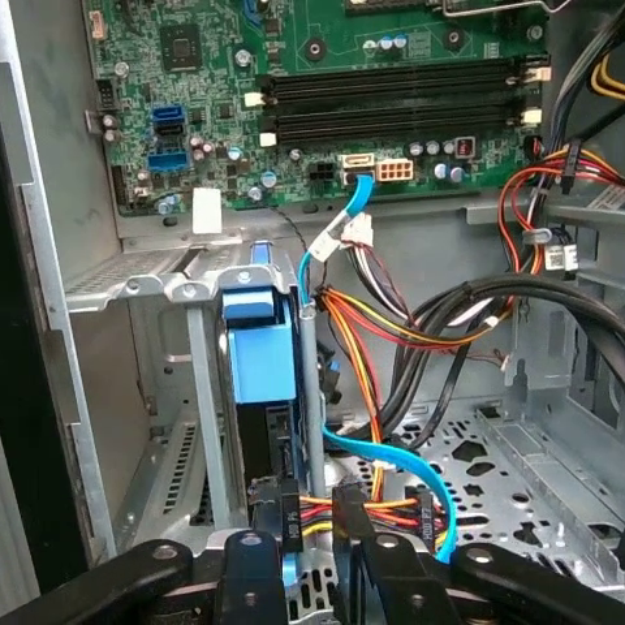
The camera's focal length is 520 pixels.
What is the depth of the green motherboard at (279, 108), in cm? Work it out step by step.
Physical size: about 23.5 cm
Opposite edges: (99, 108), (539, 108)
Apparent size = 539 - 99 = 440 px
Distance from the camera = focal length * physical size / apparent size = 520 * 23.5 / 440 = 27.8 cm
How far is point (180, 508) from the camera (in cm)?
24.6
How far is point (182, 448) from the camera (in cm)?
30.5
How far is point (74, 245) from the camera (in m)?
0.24
